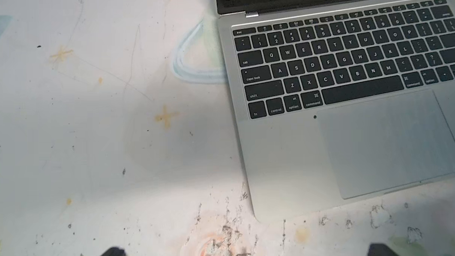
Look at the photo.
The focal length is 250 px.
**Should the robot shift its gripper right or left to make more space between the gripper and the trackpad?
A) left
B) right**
A

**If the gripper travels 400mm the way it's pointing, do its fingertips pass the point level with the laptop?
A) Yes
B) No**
A

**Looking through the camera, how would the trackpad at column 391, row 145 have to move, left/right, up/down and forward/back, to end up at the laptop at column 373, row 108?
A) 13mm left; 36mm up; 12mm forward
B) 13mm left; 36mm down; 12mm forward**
A

